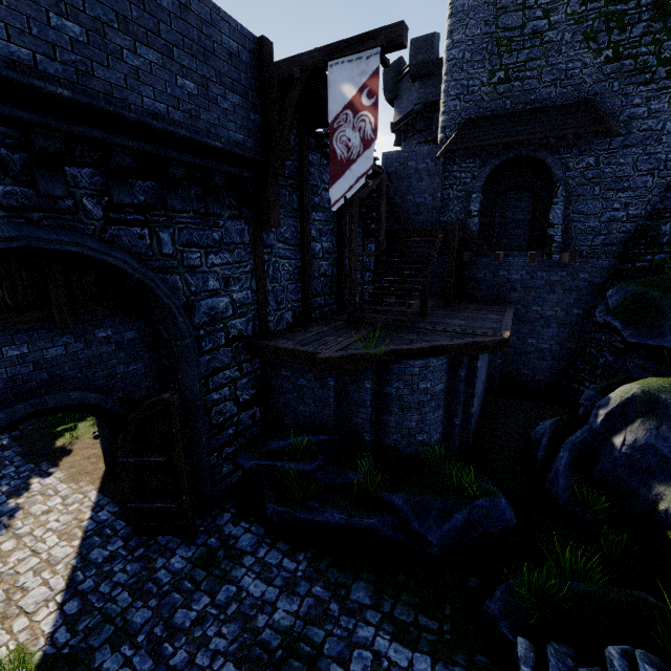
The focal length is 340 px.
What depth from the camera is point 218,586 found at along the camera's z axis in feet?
21.3

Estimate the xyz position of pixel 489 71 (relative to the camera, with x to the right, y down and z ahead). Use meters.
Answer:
(6.36, -10.92, 13.90)

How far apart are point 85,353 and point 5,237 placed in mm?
2696

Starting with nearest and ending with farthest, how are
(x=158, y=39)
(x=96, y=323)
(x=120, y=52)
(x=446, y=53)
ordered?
(x=120, y=52), (x=158, y=39), (x=96, y=323), (x=446, y=53)

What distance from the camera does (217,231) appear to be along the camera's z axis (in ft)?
25.3

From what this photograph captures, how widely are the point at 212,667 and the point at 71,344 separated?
5874 mm

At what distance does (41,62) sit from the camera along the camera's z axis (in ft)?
14.2

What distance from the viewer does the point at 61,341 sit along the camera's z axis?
241 inches

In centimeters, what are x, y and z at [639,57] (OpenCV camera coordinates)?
(1067, -979, 1180)

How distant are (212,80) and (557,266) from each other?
1418cm

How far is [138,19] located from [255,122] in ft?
8.93

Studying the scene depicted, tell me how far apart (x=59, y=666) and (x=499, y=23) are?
22.3 metres

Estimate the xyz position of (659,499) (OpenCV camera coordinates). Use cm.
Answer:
(714, 361, 738)

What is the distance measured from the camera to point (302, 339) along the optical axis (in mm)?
9250

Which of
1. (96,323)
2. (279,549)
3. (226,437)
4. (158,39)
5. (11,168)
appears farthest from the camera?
(226,437)

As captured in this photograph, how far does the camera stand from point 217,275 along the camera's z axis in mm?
7871

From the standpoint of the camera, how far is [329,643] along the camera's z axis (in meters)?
5.27

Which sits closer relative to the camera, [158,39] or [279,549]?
[158,39]

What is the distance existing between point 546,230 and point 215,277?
1437 cm

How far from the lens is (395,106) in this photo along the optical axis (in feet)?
71.5

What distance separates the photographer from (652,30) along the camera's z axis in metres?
11.5

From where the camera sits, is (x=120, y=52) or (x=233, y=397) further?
(x=233, y=397)

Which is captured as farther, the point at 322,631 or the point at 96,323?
the point at 96,323
